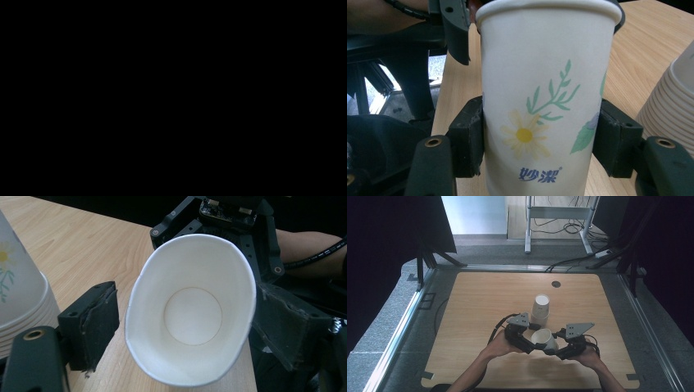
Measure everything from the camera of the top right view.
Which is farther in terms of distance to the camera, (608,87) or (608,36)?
(608,87)

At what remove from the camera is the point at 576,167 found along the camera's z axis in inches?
3.00

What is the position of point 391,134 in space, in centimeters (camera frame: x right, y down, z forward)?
(-20.5, 5.8, 28.1)

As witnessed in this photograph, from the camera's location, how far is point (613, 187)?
0.567ft

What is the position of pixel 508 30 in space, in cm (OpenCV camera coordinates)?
(-0.4, -2.4, 6.3)

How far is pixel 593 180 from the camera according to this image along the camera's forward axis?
0.586 ft

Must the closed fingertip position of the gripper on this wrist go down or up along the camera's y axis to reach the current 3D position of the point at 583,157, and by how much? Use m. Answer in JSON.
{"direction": "down", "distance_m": 0.018}

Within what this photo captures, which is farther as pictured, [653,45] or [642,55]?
[653,45]

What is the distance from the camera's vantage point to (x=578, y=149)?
0.074 meters

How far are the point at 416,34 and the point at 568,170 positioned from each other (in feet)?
1.355

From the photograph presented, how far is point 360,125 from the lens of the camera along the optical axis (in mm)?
286

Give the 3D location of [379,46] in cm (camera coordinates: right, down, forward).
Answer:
(-27.5, -10.3, 34.5)

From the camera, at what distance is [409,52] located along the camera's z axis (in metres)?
0.370

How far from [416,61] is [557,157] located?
41.6 centimetres

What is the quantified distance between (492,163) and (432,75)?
1446mm

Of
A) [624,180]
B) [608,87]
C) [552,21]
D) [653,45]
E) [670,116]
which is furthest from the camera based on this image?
[653,45]

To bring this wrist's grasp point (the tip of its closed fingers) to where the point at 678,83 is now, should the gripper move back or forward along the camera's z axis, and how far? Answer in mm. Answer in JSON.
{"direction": "forward", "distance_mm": 19}

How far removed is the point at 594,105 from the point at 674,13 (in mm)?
573

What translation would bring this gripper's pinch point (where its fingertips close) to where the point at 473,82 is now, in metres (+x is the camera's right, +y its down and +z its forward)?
(-0.088, -0.036, 0.193)

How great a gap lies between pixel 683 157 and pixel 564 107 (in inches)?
1.58

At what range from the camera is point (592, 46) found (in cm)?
6.4

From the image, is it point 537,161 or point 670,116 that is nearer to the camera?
point 537,161

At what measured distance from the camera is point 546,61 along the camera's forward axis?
0.062 m

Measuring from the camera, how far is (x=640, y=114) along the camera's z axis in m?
0.183

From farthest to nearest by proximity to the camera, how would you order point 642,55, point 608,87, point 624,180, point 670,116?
point 642,55 > point 608,87 > point 624,180 > point 670,116

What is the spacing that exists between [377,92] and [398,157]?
1.334m

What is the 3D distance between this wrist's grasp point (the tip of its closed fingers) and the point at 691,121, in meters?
0.118
